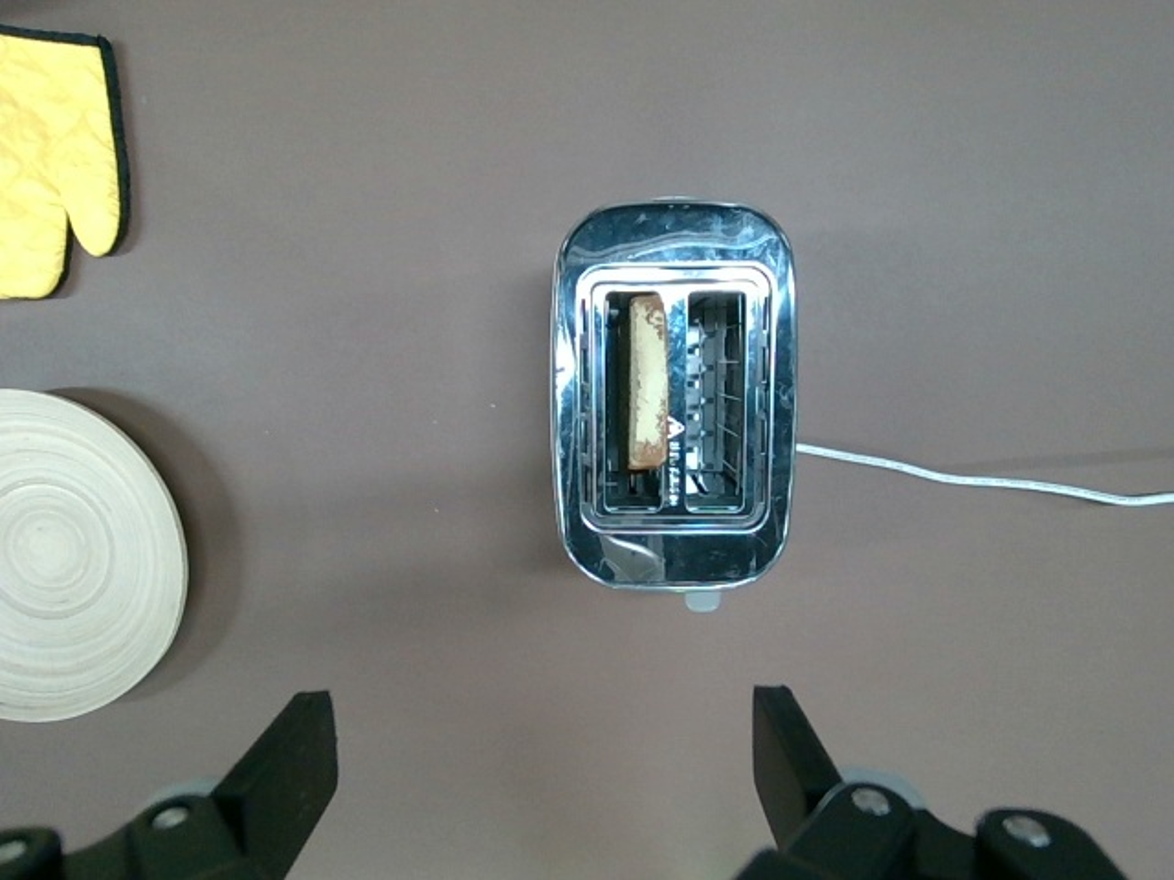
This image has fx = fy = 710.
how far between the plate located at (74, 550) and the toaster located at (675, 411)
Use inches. Roughly 22.9 in.
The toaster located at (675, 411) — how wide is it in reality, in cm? I'd estimate 15.5 cm.
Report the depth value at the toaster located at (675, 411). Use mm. I'd estimate 449 mm.
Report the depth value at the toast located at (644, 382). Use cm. 41.6 cm, roughly.
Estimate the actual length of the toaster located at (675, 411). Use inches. About 9.7 in.
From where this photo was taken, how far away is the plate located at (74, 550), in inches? Close to 25.6 in.
